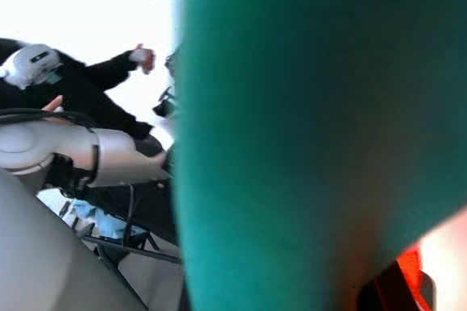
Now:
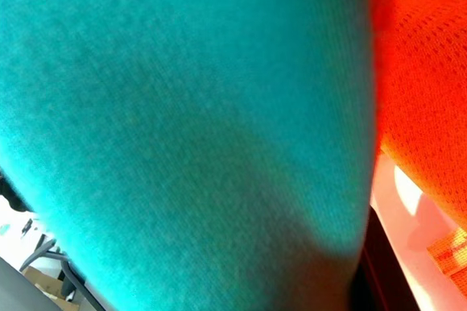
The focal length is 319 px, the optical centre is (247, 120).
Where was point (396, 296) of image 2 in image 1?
on the gripper
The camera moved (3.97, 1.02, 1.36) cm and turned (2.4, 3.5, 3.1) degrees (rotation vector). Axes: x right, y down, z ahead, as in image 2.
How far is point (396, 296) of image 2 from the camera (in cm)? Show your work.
Same point in image 1: it moves with the camera, so can't triangulate
Depth by eye ≈ 6.2 cm
